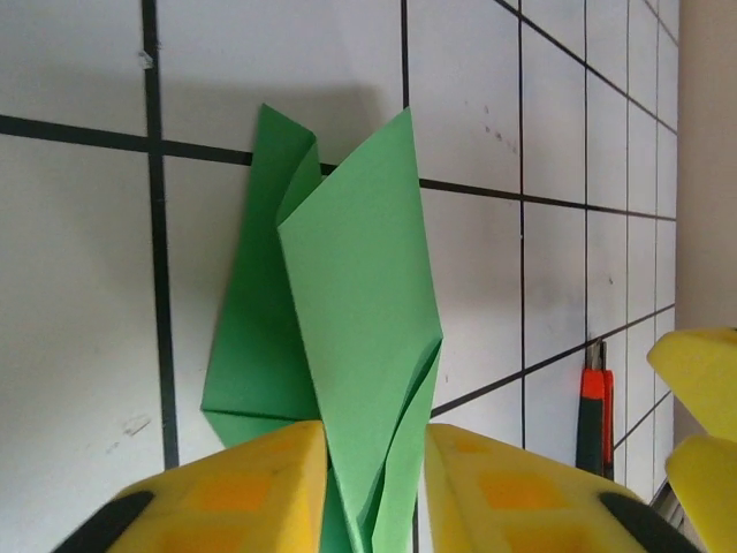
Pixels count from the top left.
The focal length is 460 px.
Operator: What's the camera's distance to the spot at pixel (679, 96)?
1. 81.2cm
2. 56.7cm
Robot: 2. 56.7cm
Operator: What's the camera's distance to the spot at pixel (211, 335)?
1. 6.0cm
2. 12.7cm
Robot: 2. 12.7cm
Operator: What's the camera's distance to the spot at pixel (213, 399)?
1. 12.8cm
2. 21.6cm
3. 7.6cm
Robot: 1. 12.8cm
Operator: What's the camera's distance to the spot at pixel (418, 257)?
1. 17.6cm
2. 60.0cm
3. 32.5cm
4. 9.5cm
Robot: 1. 17.6cm
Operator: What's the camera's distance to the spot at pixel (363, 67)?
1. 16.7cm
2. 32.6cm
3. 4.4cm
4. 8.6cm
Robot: 1. 16.7cm
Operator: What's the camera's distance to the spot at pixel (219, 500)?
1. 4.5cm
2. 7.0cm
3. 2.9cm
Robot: 2. 7.0cm
